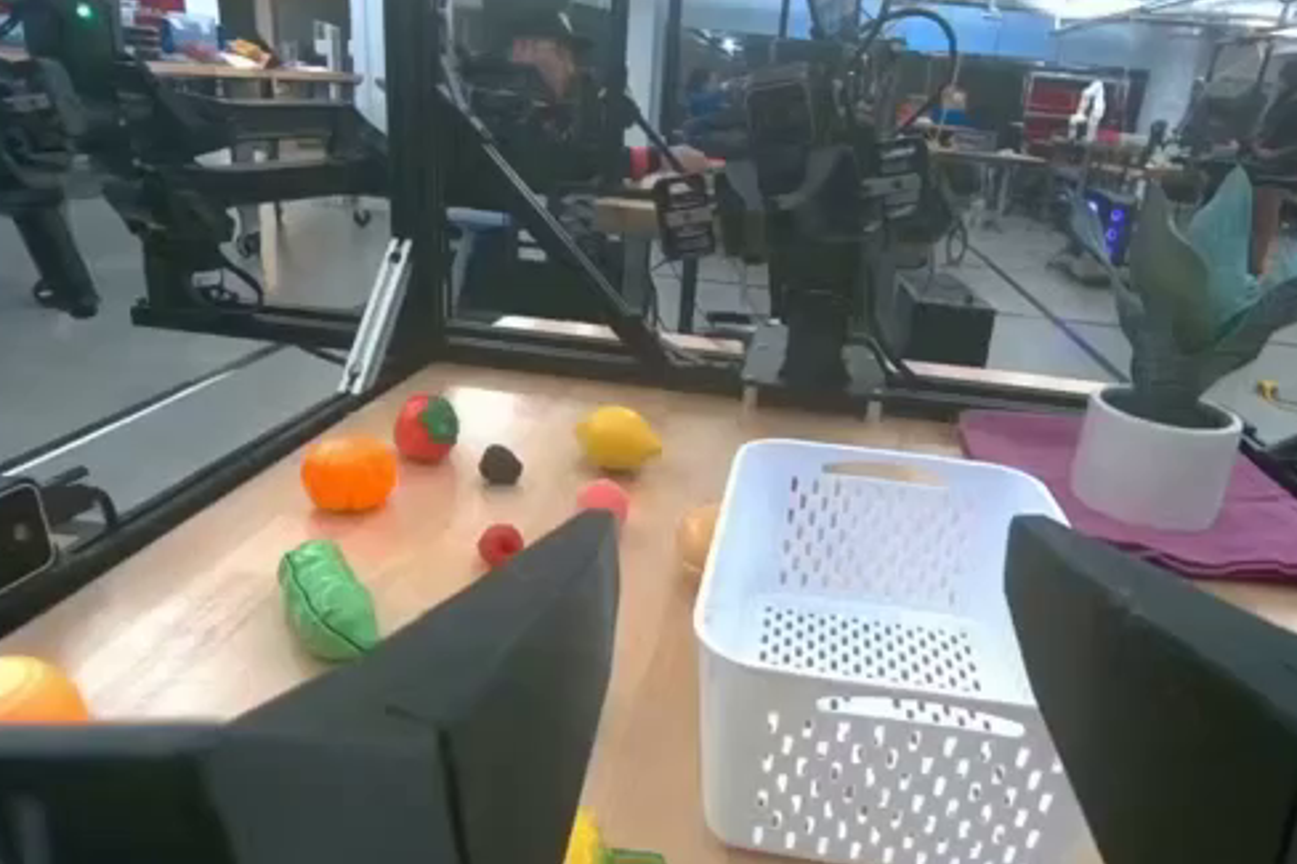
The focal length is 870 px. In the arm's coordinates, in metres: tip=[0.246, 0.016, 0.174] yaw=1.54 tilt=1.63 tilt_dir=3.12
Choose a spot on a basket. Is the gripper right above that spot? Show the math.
Basket: pixel (881, 766)
Where the gripper would land: below the image
Gap right in the image ≈ 0.051 m
Gap up in the image ≈ 0.134 m
Image right, in the arm's axes = (cos(yaw), sin(yaw)) = (cos(1.54), sin(1.54)) = (0.031, 1.000)
Image up, in the arm's axes = (-sin(yaw), cos(yaw)) = (-1.000, 0.031)
Move = gap right × image right + gap up × image up = 0.051 × (0.031, 1.000) + 0.134 × (-1.000, 0.031) = (-0.132, 0.055) m
New position = tip + move = (0.246, 0.016) + (-0.132, 0.055) = (0.114, 0.071) m
Length of the move = √((-0.132)² + 0.055²) = 0.143 m
Lined up (within 0.02 m)? 0.143 ≥ 0.02, so no
